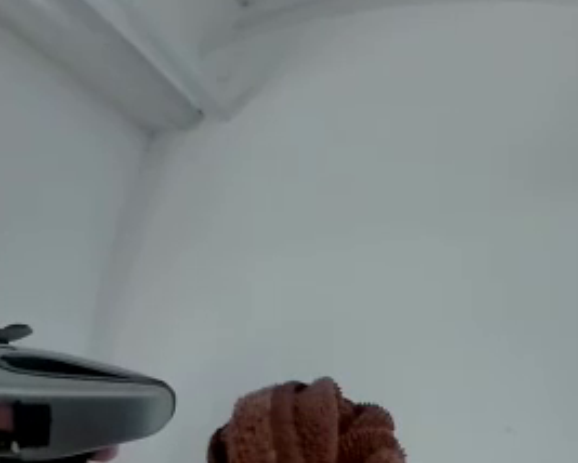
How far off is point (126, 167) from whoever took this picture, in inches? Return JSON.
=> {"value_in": 59.1}
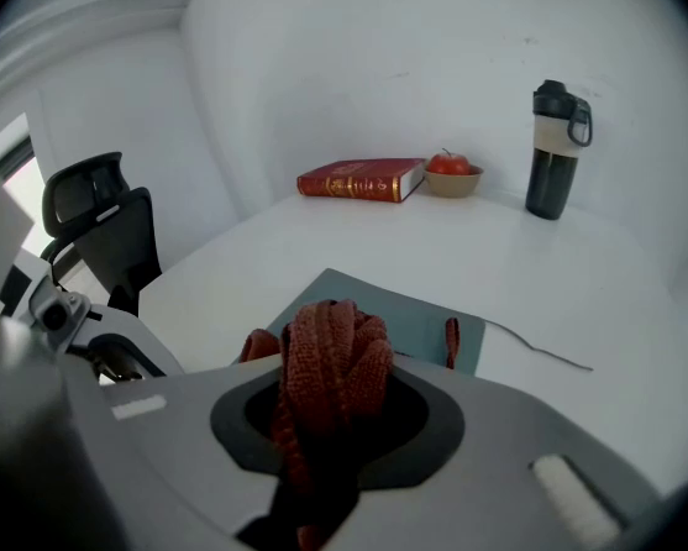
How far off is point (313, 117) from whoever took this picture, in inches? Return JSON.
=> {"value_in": 18.1}
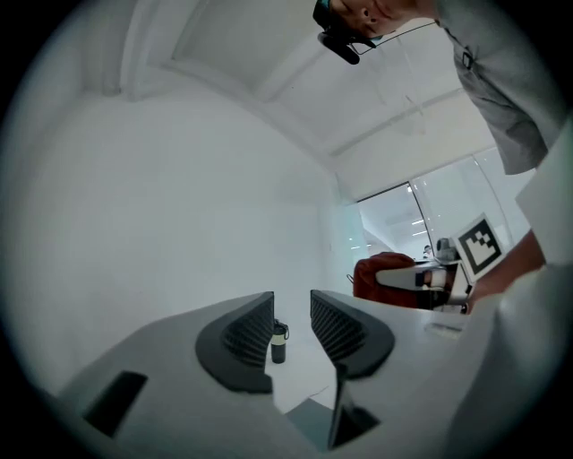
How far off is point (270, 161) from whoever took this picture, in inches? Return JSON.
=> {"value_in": 40.1}
